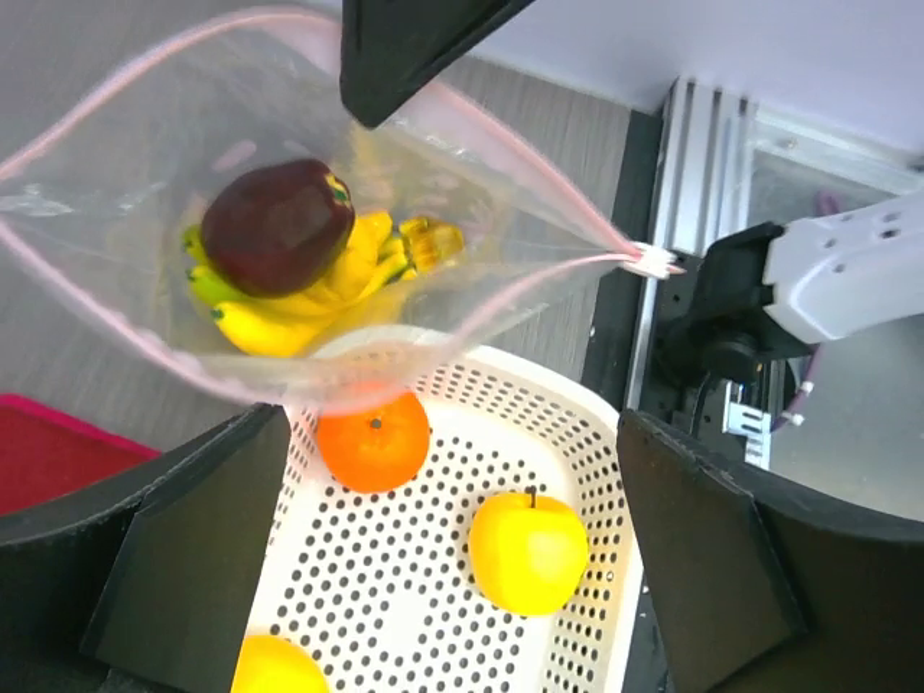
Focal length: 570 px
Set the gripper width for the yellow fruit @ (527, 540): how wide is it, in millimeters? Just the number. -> 73
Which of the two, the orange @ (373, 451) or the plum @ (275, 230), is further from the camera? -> orange
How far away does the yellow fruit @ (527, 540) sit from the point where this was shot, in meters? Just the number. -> 0.348
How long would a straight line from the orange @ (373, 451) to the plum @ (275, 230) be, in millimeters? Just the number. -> 144
